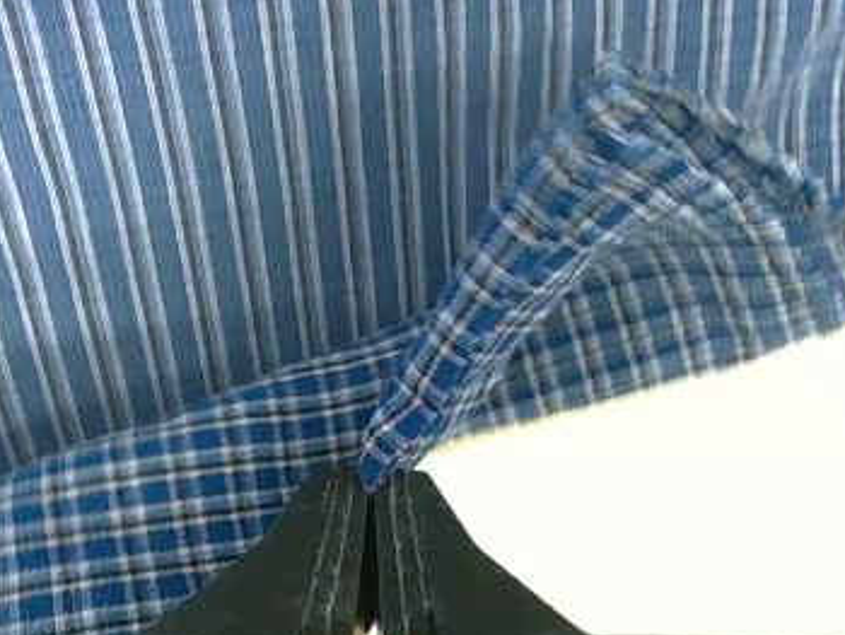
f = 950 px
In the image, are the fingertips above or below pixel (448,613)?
above
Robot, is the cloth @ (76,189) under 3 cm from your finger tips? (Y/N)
N
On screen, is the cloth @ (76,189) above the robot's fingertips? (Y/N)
Y
